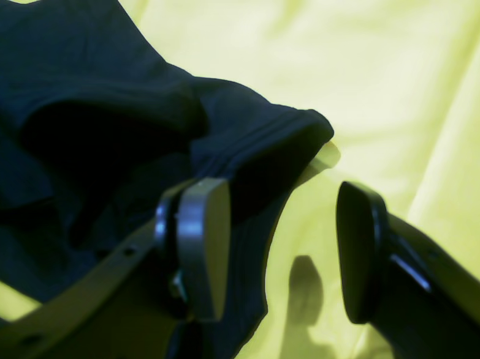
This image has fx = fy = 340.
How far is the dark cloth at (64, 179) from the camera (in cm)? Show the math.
True size ≈ 21.8 cm
Edge pixels: (6, 283), (144, 38)
Size in the image = √((144 − 6)² + (283 − 38)²) = 281 px
Depth = focal length × true size ÷ size in the image = 340 × 21.8 ÷ 281 = 26.4 cm
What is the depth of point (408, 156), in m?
0.24
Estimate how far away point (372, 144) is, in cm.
24.6
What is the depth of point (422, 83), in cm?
24.6
